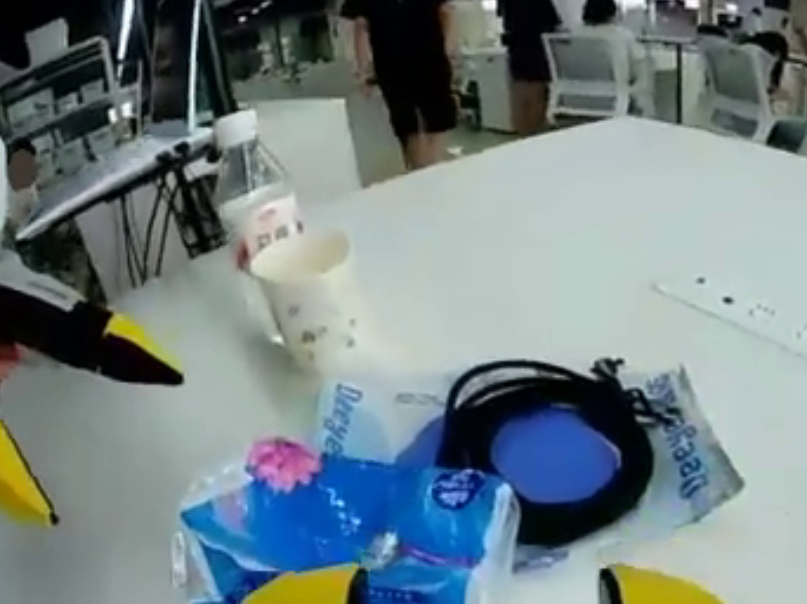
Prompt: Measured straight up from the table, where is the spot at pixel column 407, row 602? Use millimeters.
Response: Its height is 41 mm.

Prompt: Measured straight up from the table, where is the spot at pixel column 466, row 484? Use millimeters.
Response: Its height is 39 mm.

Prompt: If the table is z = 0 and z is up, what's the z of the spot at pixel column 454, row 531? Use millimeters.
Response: It's 37 mm up.

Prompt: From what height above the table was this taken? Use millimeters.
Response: It's 200 mm up.

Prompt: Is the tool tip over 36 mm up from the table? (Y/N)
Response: Y

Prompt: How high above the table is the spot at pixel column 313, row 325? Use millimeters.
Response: It's 45 mm up.

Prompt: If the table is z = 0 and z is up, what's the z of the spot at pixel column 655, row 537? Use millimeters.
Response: Its height is 0 mm.

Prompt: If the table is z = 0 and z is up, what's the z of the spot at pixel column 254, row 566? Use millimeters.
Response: Its height is 35 mm.

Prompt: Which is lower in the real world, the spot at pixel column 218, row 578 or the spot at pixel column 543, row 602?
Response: The spot at pixel column 543, row 602 is lower.

